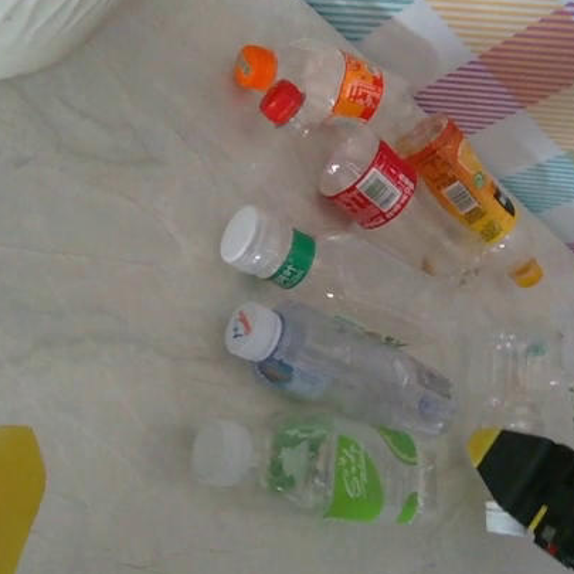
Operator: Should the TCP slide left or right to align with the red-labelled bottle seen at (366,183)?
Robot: I'm going with right.
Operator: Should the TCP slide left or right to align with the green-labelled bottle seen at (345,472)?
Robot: I'm going with right.
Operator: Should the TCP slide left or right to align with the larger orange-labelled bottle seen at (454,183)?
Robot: I'm going with right.
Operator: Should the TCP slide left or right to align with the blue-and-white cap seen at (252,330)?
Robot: I'm going with left.
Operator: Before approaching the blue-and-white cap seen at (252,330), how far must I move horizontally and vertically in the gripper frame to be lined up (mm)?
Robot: Move 35mm left and 108mm down.
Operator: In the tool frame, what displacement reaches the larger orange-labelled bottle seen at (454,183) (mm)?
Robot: It's 126mm right, 100mm down and 410mm forward.
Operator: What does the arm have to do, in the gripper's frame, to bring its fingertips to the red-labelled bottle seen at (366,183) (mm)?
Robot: Move 37mm right, 66mm down and 315mm forward.
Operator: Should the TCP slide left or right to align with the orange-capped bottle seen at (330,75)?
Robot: I'm going with right.
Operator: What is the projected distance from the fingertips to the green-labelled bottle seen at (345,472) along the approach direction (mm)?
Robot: That'd be 151mm.
